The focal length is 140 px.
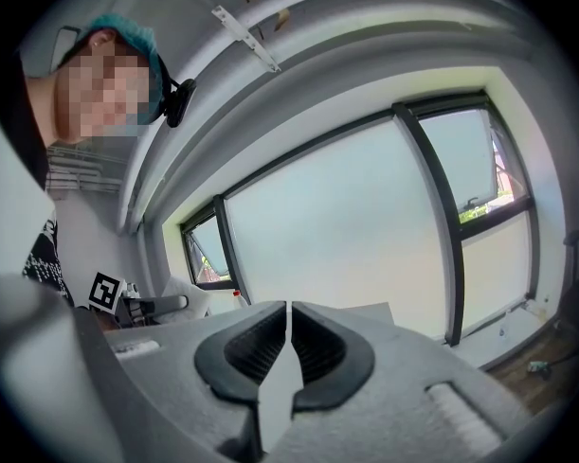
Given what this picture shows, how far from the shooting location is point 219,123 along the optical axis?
76.3cm

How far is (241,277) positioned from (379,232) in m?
1.20

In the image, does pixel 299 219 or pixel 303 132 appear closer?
pixel 303 132

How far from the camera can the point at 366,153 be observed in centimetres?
81.5

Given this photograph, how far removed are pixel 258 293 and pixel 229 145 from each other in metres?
1.25

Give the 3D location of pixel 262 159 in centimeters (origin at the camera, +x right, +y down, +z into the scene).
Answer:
(-19.6, -52.9, 97.6)

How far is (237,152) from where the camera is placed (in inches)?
32.38

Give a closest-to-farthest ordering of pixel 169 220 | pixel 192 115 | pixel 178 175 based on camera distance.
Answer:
pixel 192 115
pixel 178 175
pixel 169 220

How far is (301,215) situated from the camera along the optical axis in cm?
104.3

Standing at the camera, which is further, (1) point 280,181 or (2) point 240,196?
(2) point 240,196

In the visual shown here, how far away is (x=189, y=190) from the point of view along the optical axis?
3.636 feet

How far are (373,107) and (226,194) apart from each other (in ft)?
4.49

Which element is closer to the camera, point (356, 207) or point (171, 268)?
point (356, 207)

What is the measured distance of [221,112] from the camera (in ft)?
2.25

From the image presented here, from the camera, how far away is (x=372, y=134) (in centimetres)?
77.9

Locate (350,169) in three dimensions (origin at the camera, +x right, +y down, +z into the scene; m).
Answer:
(0.406, -0.413, 0.872)

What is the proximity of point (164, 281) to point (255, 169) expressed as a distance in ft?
6.46

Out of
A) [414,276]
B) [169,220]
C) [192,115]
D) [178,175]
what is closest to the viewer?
[192,115]

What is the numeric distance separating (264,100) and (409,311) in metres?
1.67

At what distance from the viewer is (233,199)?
134.6cm

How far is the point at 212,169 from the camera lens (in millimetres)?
939

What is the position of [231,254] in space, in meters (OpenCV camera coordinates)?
(-0.535, 0.212, 1.268)

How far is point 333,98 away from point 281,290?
1347 mm
